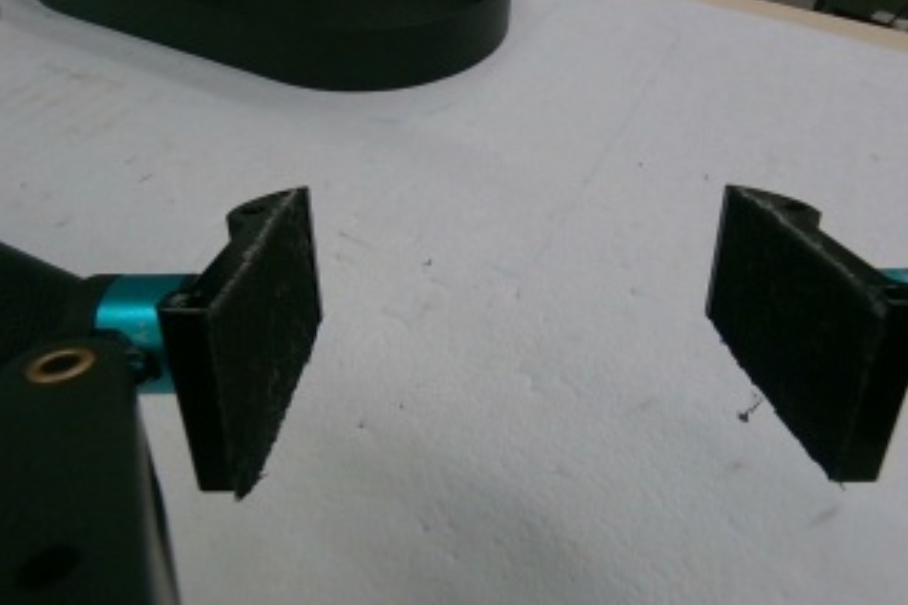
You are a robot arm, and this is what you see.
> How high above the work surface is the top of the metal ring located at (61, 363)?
3.3 in.
